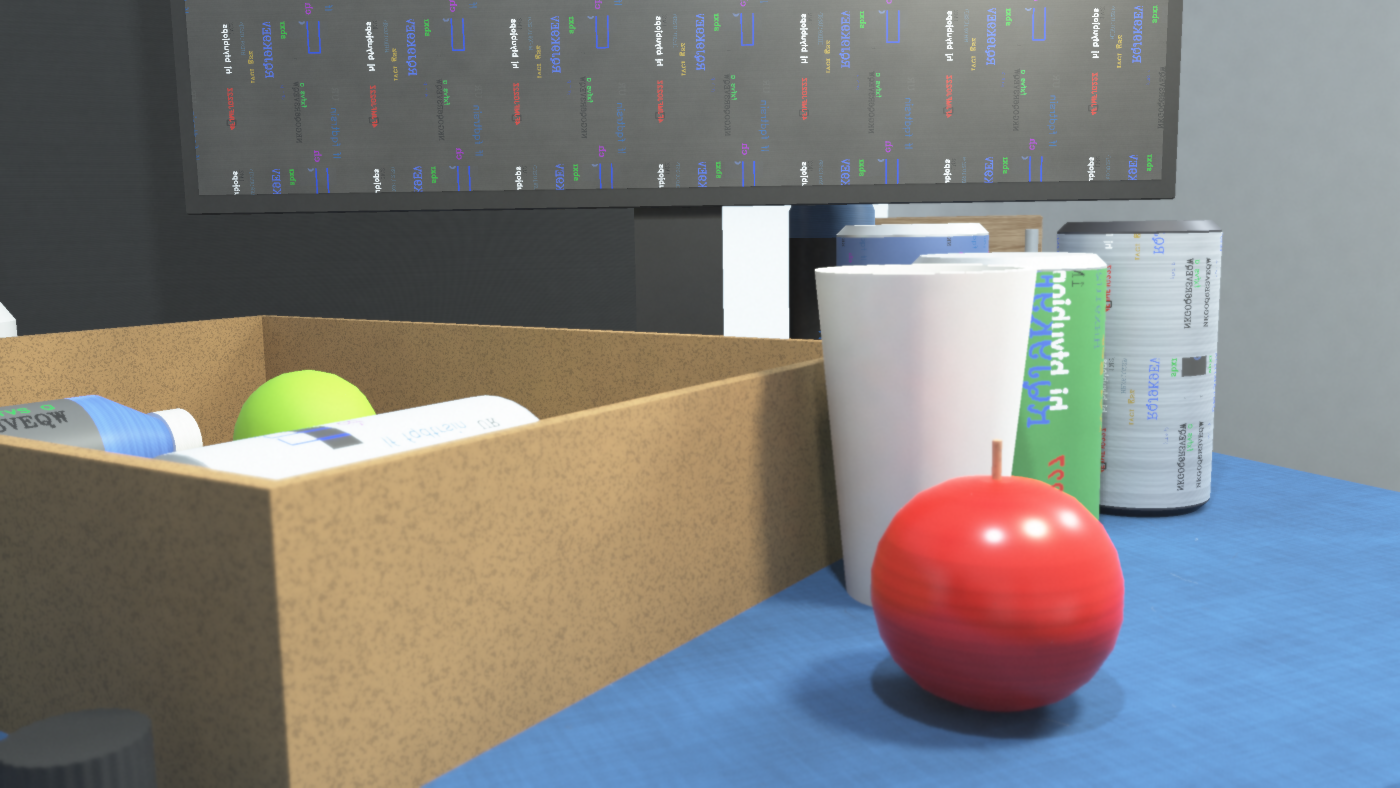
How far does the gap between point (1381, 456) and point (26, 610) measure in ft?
13.215

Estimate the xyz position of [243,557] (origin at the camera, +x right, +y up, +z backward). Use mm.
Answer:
(-90, -32, -235)

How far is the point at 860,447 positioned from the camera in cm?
37.5

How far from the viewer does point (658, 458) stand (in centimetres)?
33.7

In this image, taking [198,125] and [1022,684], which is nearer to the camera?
[1022,684]

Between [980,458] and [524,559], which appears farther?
[980,458]

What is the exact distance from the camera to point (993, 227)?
2568 millimetres

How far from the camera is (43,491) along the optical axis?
27.3cm

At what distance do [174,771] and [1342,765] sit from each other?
0.854ft

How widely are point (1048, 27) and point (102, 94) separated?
779 mm

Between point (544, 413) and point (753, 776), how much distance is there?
328 mm

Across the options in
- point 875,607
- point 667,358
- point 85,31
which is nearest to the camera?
point 875,607

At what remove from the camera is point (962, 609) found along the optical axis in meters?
0.278

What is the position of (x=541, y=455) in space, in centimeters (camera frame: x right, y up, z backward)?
(-3.9, -1.5, -29.4)

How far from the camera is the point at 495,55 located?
71.7cm

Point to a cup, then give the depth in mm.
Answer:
[917, 385], 360 mm

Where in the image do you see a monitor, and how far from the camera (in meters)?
(672, 111), 0.720 meters

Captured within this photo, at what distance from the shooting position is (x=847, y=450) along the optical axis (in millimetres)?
381

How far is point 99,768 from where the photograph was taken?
211 millimetres
